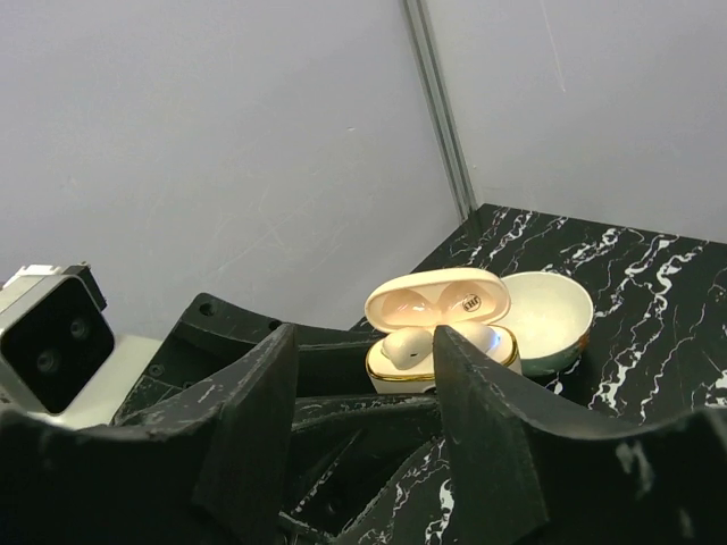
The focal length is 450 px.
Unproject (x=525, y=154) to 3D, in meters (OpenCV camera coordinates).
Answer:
(0.275, -0.214, 0.776)

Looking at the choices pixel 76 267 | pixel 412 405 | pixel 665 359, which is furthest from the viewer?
pixel 665 359

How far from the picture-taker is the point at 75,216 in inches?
20.18

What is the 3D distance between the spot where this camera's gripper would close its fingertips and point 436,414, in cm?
3.7

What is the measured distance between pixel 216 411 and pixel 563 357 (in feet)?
1.67

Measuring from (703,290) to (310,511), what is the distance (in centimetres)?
62.7

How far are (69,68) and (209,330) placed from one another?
454mm

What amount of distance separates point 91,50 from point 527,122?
61.8 centimetres

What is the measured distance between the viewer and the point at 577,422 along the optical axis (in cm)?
6.9

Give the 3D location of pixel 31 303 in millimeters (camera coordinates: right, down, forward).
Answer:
(-120, 9, 157)

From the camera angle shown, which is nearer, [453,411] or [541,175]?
[453,411]

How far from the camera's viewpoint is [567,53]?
0.61 metres

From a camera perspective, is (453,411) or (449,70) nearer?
(453,411)

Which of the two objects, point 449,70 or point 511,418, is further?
point 449,70

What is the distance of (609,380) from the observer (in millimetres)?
532

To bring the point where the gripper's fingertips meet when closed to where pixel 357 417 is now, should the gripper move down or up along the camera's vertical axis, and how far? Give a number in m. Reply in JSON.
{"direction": "down", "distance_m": 0.029}

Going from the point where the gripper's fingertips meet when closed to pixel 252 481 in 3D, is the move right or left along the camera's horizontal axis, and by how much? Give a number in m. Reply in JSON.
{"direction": "left", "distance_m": 0.024}

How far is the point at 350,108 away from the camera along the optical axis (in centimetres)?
70.8

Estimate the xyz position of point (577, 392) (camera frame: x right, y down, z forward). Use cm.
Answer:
(25.4, 13.9, 53.6)

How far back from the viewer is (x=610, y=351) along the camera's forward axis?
562mm

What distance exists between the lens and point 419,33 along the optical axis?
73.6 centimetres

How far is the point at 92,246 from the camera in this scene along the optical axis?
531mm

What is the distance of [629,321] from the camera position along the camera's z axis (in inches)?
23.07

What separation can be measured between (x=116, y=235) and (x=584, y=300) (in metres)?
0.58

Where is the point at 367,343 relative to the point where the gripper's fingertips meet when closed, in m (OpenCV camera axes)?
(0.002, 0.007, 0.031)

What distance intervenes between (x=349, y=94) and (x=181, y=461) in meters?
0.71

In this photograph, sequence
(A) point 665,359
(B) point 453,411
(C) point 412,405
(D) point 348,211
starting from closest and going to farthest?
(B) point 453,411
(C) point 412,405
(A) point 665,359
(D) point 348,211
